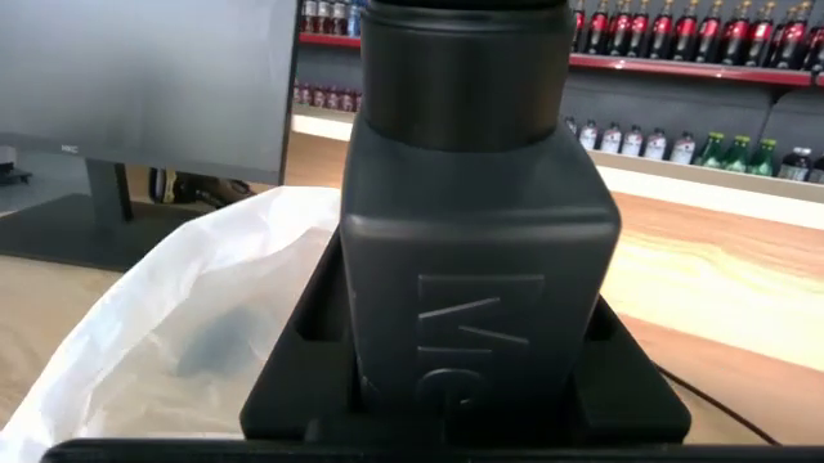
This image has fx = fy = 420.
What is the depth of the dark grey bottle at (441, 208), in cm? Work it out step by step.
Physical size: about 3.6 cm
Edge pixels: (343, 208), (617, 208)
Size in pixels = 617 - 343 = 274 px
Distance from the camera = focal length * physical size / size in pixels = 420 * 3.6 / 274 = 5.5 cm
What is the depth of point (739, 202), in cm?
32.4
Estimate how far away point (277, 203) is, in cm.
22.0
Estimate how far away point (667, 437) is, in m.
0.064
